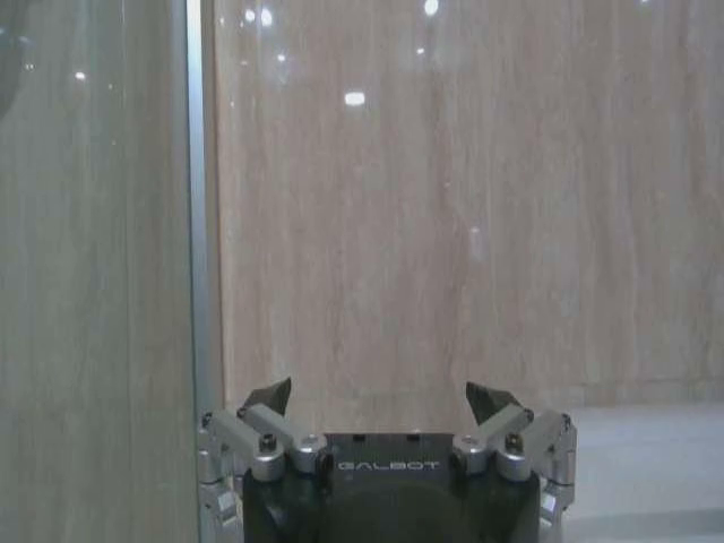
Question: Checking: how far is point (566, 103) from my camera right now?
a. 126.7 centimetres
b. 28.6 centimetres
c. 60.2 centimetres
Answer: c

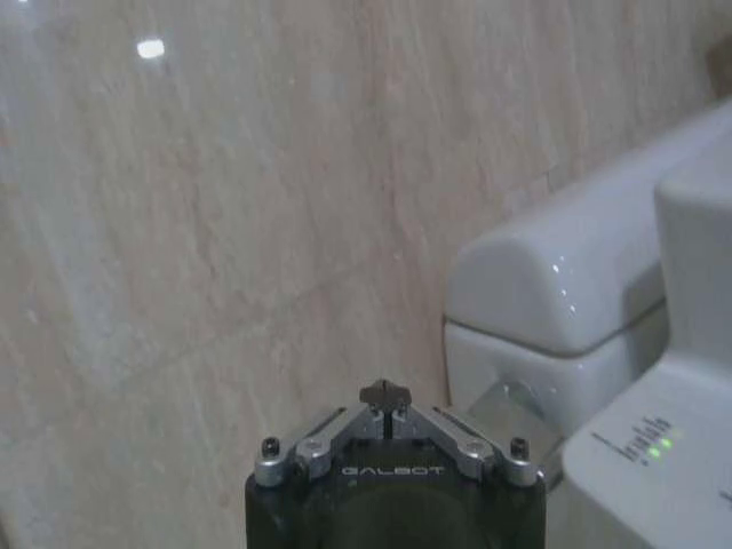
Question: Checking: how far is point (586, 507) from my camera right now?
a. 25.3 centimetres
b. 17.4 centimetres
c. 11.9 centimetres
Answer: b

